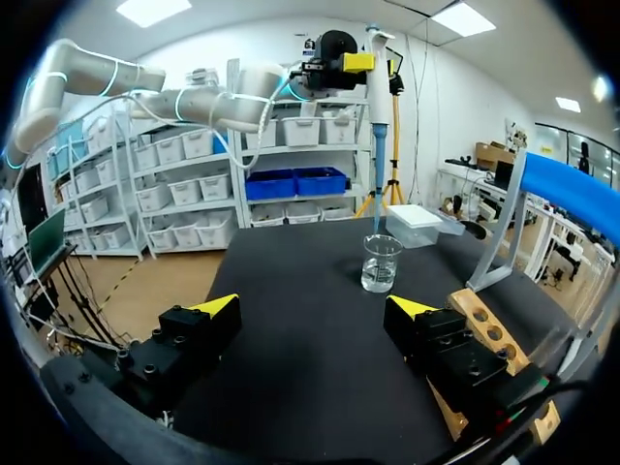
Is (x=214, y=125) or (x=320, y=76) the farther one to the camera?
(x=214, y=125)

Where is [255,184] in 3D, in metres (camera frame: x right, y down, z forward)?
(-0.481, -0.348, 1.602)

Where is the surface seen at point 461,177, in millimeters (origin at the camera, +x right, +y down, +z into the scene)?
(1586, -530, 1734)

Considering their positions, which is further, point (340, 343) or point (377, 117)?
point (340, 343)

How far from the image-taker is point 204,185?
1.630m

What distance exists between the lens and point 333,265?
1.333ft

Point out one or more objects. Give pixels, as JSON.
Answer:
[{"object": "beaker", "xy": [380, 264]}]

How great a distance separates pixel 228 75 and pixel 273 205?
4.419 feet

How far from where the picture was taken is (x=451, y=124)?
83.86 inches

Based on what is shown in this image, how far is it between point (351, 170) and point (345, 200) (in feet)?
1.160

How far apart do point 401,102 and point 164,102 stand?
246.6 centimetres

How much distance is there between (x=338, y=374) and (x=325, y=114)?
167.6cm

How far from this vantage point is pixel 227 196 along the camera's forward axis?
172.1 centimetres

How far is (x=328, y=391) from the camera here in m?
0.173

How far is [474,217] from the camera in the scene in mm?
2127

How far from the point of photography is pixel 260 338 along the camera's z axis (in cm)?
24.6

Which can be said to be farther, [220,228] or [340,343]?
[220,228]

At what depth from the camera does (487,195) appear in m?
2.245
